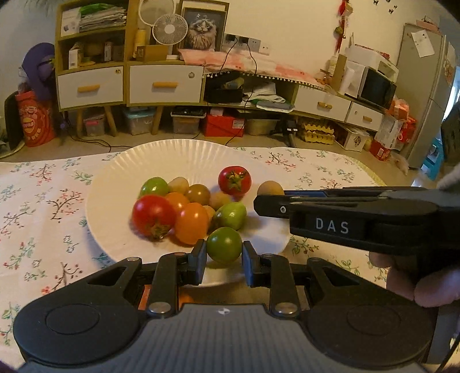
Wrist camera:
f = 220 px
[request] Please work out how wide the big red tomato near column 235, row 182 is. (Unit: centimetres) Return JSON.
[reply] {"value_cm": 3.6}
